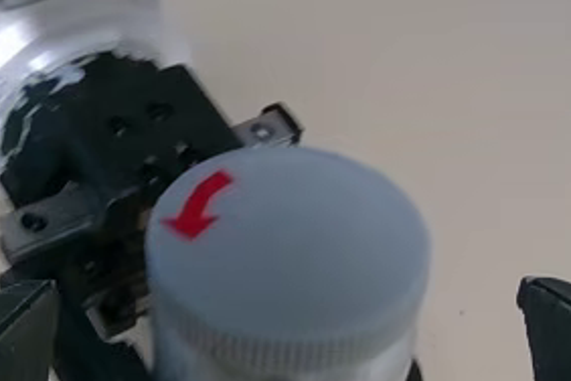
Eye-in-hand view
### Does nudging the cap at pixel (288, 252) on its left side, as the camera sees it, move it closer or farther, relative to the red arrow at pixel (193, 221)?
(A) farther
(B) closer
(A) farther

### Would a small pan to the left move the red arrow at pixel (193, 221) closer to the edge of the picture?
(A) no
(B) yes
(A) no

